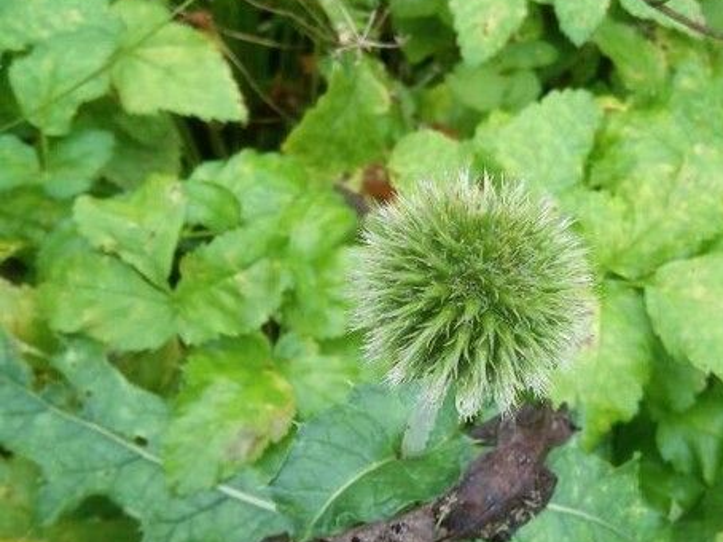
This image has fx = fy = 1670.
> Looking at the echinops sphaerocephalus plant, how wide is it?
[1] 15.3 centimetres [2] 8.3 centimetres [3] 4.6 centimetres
3
